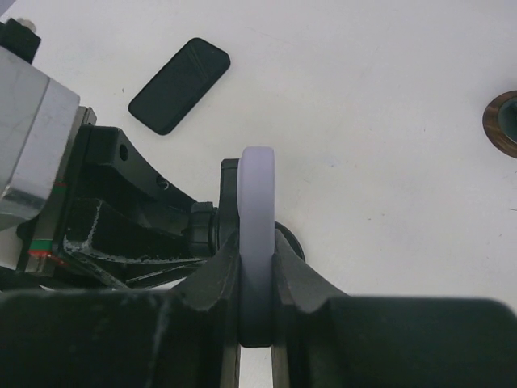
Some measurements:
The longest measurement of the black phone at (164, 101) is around 0.151 m.
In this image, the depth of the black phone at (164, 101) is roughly 0.430 m.
